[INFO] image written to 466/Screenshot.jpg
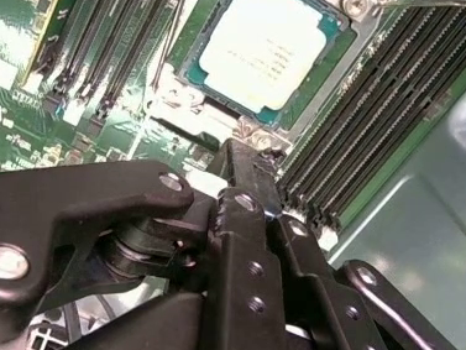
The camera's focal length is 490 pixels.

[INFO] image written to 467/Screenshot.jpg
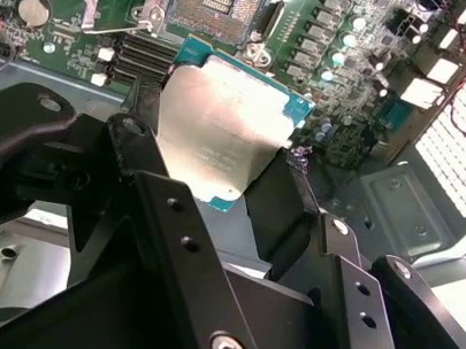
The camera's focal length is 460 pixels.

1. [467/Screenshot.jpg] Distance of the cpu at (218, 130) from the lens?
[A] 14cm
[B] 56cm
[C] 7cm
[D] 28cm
A
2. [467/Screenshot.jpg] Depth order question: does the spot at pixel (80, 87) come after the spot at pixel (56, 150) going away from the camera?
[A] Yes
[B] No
A
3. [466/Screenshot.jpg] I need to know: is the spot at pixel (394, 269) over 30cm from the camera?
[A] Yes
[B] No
B
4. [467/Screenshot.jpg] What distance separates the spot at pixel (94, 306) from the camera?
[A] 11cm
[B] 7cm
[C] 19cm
B
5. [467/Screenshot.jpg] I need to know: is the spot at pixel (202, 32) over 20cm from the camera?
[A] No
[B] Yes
B
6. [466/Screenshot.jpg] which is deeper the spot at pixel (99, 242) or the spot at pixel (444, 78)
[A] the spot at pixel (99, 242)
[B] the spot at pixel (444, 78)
B
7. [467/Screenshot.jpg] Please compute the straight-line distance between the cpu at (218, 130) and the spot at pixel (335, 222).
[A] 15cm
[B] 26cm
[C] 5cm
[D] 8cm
C
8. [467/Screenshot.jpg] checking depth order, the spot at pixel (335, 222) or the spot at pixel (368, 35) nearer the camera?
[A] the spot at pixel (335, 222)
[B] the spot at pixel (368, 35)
A
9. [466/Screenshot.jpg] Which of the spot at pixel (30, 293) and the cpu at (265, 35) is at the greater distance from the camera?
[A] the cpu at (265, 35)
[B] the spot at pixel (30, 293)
A
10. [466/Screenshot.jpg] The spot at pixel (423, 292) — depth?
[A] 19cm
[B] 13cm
A
